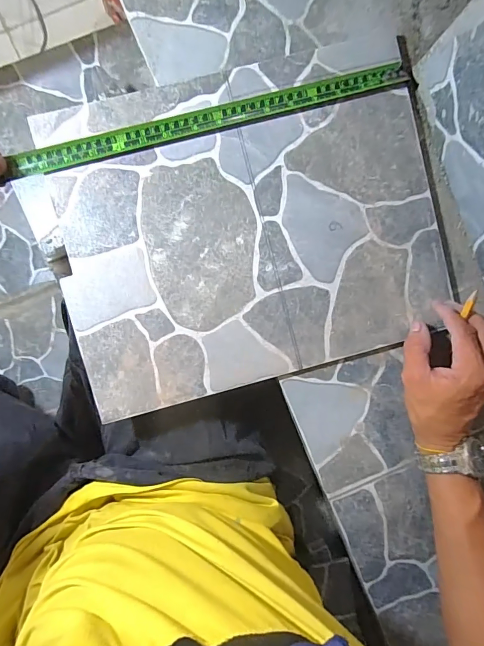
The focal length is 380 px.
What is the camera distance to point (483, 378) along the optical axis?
0.36 meters

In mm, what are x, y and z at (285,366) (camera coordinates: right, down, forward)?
(46, 47, 410)

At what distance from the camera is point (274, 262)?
403mm

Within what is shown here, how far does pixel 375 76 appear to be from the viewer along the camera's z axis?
15.77 inches

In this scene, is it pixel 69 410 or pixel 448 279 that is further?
pixel 69 410

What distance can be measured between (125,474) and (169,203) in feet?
0.97

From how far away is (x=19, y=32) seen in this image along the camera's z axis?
0.91 m

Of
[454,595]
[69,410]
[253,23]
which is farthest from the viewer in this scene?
[69,410]

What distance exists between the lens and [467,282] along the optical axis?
0.43m

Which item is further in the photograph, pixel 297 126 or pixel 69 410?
pixel 69 410

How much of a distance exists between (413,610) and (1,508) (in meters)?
0.50

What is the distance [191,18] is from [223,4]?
0.118ft

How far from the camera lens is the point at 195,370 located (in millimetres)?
402

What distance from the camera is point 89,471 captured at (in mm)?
414

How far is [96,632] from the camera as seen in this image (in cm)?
23.6

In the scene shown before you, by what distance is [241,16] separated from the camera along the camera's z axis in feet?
1.31

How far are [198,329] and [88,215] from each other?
0.16 meters

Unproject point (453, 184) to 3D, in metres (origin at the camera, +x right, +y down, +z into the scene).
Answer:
(0.227, -0.149, 0.416)

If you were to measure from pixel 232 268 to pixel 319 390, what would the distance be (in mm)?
164

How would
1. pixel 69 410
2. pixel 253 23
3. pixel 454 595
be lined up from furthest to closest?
pixel 69 410 > pixel 253 23 > pixel 454 595

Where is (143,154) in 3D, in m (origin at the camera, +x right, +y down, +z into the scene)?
(-0.100, -0.170, 0.388)

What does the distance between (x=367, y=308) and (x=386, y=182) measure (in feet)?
0.44

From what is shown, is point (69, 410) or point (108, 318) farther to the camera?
point (69, 410)
